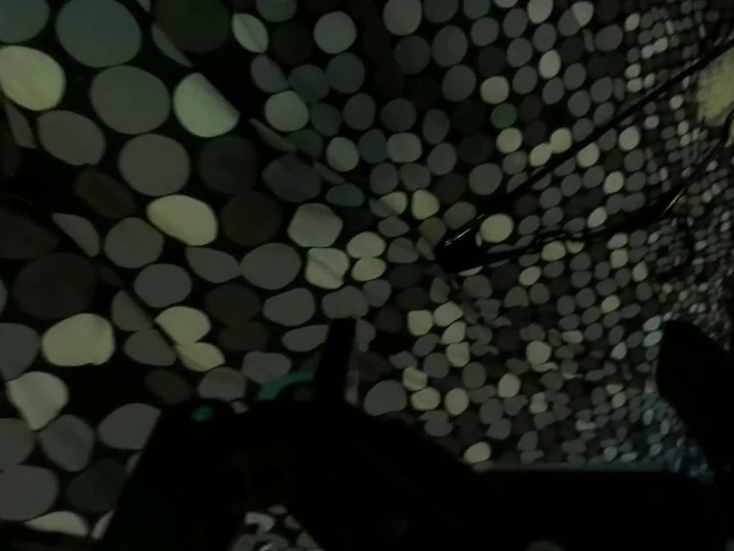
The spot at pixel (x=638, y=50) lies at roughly 48cm from the camera.
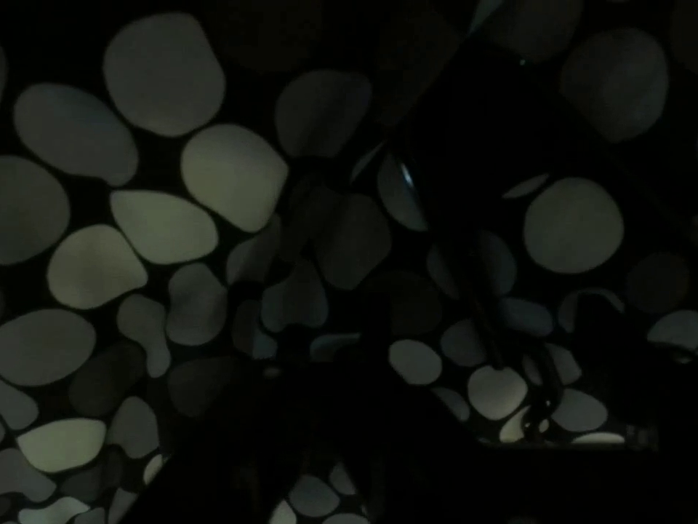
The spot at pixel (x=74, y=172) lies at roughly 14cm from the camera.
